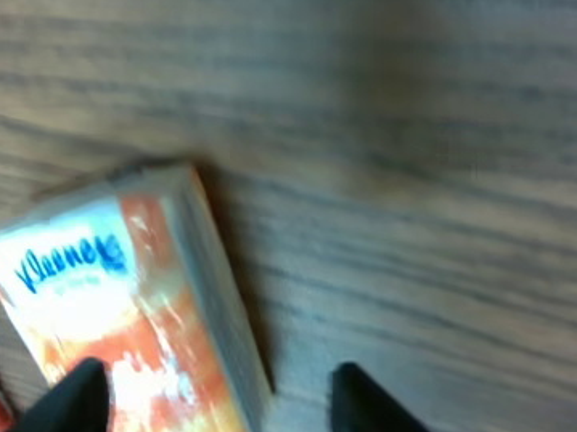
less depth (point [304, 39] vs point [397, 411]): Point [397, 411]
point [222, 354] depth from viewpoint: 11.8 cm
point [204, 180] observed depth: 12.6 cm
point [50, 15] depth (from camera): 11.3 cm
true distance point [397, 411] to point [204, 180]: 7.2 cm
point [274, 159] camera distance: 12.2 cm
